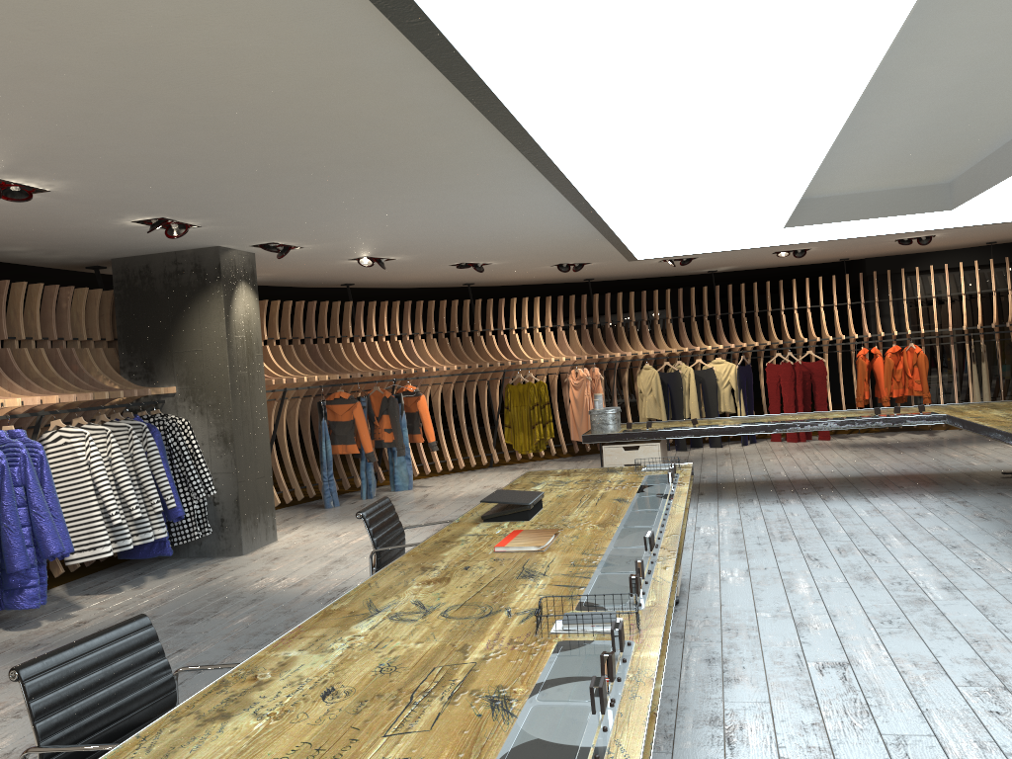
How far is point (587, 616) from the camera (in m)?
2.525
